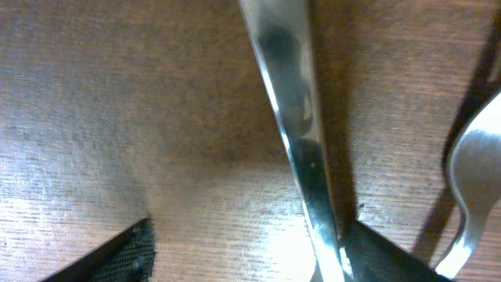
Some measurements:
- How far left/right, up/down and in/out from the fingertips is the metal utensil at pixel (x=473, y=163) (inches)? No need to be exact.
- Getting the fingertips onto the metal utensil at pixel (x=473, y=163) requires moving 3 in to the right, 1 in up and 0 in forward.
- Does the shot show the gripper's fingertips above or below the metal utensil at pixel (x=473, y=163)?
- In the shot, the gripper's fingertips are below the metal utensil at pixel (x=473, y=163).
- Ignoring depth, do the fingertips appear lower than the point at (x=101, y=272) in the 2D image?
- No.
